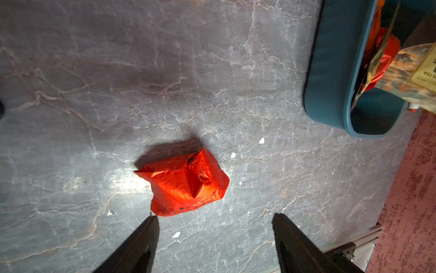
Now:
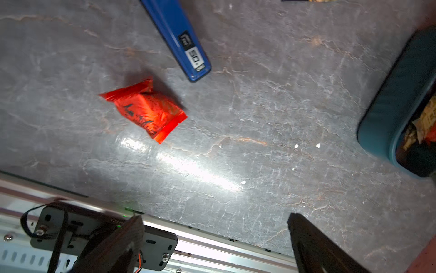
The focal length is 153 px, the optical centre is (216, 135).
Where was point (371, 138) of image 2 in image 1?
[320, 109]
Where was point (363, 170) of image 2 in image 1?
[323, 142]
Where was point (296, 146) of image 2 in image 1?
[233, 155]
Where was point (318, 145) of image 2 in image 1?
[262, 141]
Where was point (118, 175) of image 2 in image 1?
out of view
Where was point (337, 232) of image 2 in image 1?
[315, 215]
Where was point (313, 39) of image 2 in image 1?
out of view
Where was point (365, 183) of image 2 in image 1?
[328, 154]
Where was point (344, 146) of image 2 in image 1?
[294, 126]
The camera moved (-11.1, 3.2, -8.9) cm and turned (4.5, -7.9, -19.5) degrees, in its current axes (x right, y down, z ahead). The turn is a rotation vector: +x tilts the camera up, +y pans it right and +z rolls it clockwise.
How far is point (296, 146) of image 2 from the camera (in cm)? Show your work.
In image 1: (233, 155)
Lens distortion: small
Without the rotation = (233, 155) rotated by (-4.5, 7.9, 19.5) degrees = (245, 176)
Parallax in x = 245 - 296 = -51 px
Pixels from centre = 245 - 216 = 29 px
Depth = (focal length * move right - pixels from centre * move ahead) / parallax = (153 * (-11.1) - 29 * (-8.9)) / (-51) = (-1698.3 - (-258.1)) / (-51) = -1440.2 / (-51) = 28.2 cm
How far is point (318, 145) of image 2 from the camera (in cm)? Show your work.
In image 1: (262, 141)
Lens distortion: small
Without the rotation = (262, 141) rotated by (-4.5, 7.9, 19.5) degrees = (279, 173)
Parallax in x = 279 - 318 = -39 px
Pixels from centre = 279 - 216 = 63 px
Depth = (focal length * move right - pixels from centre * move ahead) / parallax = (153 * (-11.1) - 63 * (-8.9)) / (-39) = (-1698.3 - (-560.7)) / (-39) = -1137.6 / (-39) = 29.2 cm
